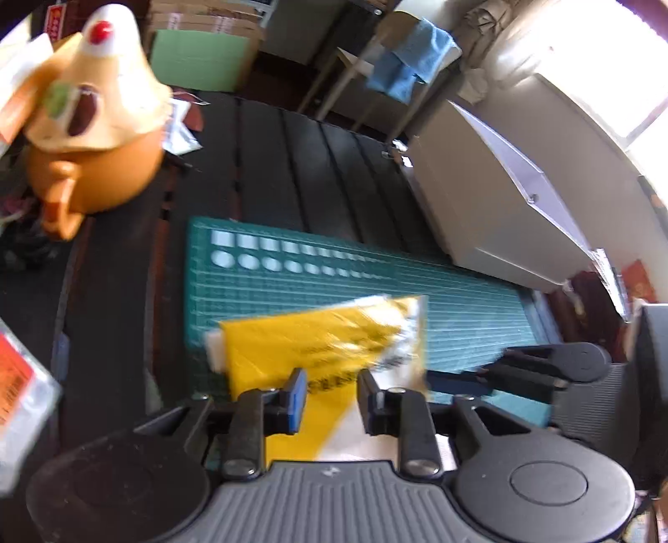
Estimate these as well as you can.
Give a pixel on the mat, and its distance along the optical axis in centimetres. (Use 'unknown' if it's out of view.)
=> (292, 272), 23.2cm
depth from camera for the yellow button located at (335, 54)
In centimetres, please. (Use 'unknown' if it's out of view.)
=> unknown
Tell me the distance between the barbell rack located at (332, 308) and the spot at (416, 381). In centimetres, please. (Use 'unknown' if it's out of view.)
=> unknown
